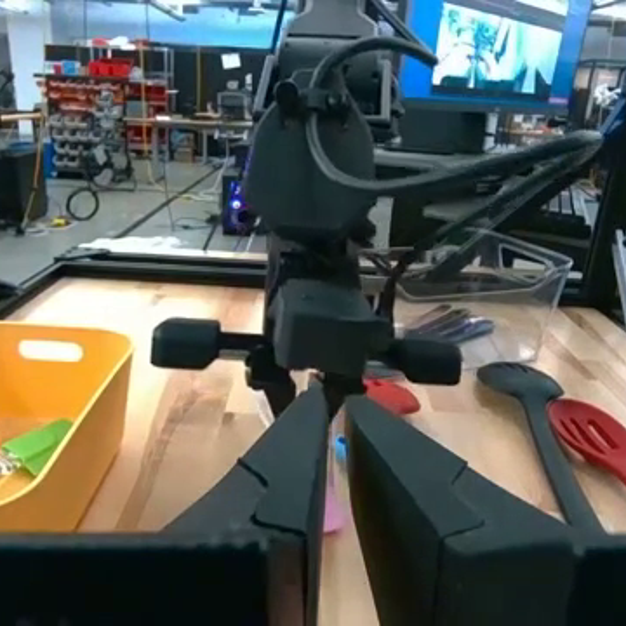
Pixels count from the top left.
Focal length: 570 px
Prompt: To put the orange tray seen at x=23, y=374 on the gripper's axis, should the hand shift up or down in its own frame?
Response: down

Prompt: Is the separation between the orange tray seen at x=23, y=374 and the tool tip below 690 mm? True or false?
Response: true

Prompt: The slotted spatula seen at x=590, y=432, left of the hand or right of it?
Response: right

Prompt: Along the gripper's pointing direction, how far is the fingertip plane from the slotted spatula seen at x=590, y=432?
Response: roughly 28.9 cm

